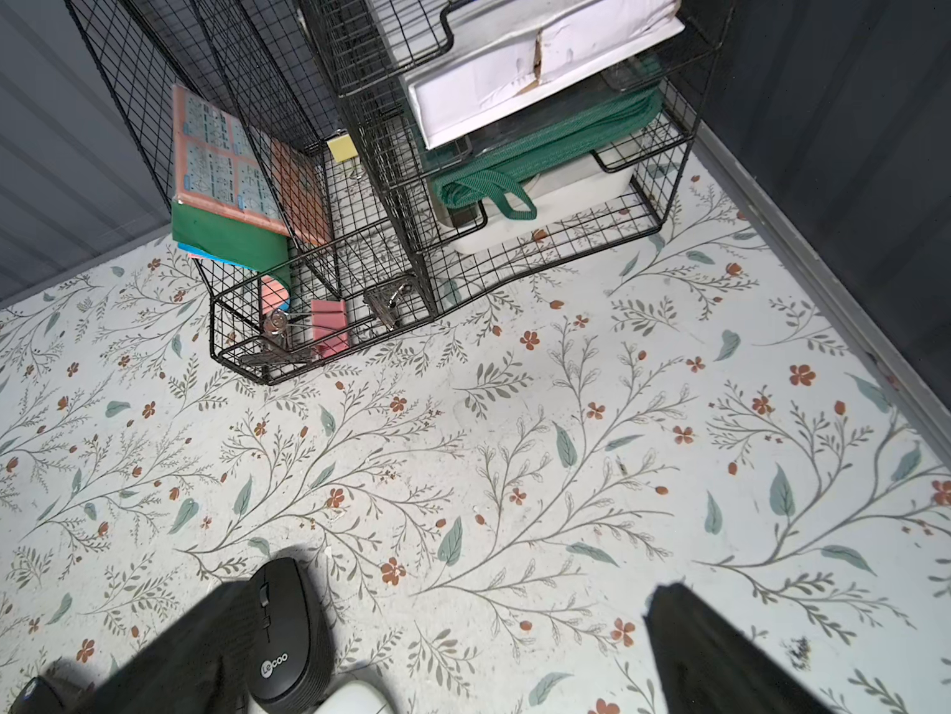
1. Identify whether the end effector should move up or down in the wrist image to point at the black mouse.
down
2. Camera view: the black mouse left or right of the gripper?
left
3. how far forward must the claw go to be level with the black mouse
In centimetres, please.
10.9
